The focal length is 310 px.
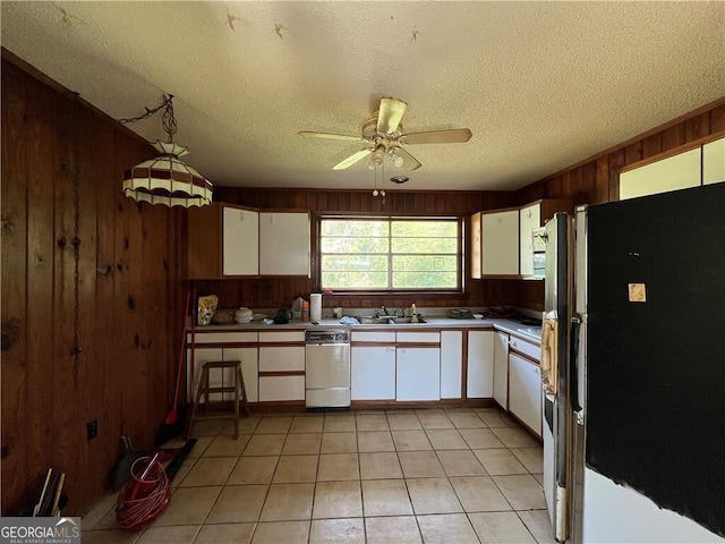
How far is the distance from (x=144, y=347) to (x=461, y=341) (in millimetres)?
2855

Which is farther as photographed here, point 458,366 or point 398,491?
point 458,366

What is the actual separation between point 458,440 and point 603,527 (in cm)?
133

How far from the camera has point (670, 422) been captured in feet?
3.72

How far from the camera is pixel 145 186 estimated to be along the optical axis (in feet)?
4.96

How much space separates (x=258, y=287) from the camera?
11.8 ft

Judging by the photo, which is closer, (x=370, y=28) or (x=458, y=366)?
(x=370, y=28)

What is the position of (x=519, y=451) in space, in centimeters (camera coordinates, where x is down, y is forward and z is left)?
(145, 248, -127)

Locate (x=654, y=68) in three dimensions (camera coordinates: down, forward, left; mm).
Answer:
(-946, 1430, -1357)

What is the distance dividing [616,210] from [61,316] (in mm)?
2742

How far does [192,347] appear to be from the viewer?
2975mm

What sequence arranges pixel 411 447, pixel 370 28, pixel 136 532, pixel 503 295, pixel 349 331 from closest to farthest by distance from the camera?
pixel 370 28 < pixel 136 532 < pixel 411 447 < pixel 349 331 < pixel 503 295

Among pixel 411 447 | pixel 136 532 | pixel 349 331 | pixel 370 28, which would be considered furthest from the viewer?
pixel 349 331

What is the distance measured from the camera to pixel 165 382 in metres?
2.69

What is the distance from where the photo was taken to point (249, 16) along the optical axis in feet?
3.77

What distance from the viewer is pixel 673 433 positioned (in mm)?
1129

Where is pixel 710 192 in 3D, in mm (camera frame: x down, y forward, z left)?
(-270, 1041, -1180)

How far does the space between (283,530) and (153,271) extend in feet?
6.80

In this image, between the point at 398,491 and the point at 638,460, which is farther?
the point at 398,491

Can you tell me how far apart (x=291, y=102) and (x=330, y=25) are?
62 centimetres

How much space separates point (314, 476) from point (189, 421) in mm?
1285

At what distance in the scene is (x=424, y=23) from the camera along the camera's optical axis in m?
1.17

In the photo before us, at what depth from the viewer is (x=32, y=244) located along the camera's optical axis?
146cm
